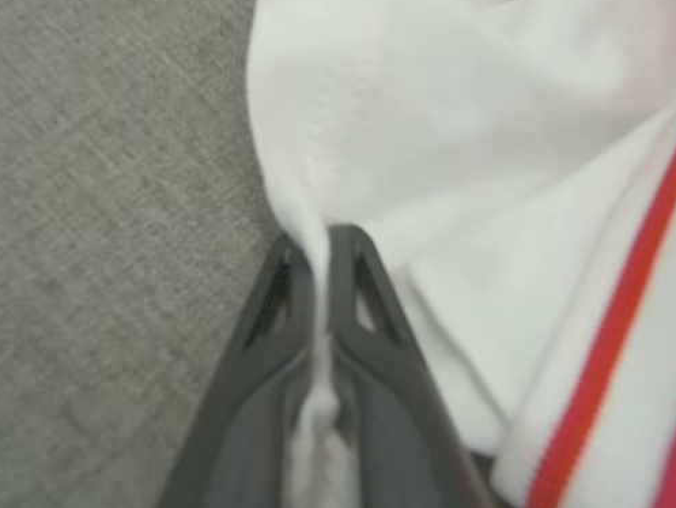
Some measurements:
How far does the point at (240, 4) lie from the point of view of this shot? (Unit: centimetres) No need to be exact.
12 cm
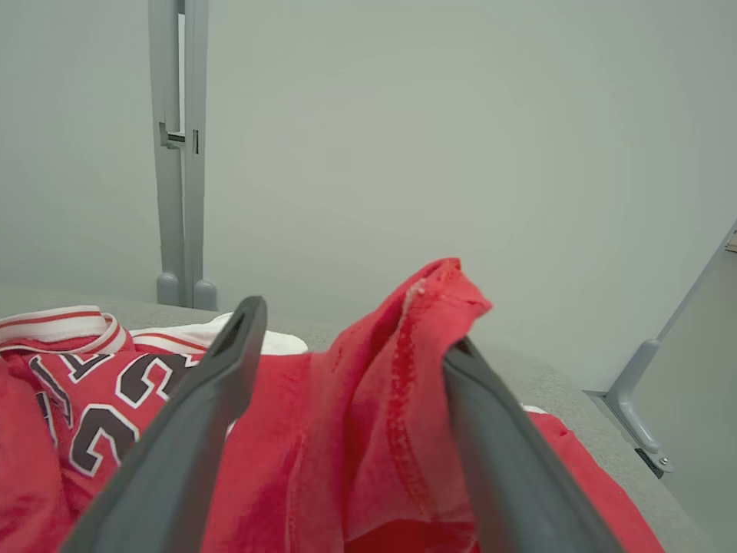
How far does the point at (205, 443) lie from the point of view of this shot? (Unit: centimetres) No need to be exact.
7 cm
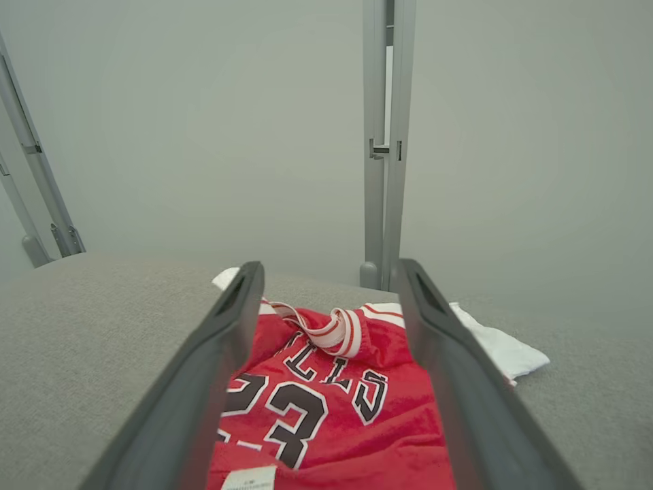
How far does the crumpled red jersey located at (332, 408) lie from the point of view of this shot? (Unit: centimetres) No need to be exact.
24 cm
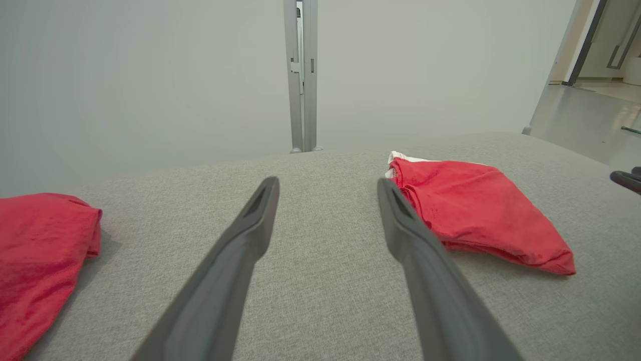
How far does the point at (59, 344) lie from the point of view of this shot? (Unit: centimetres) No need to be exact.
17 cm
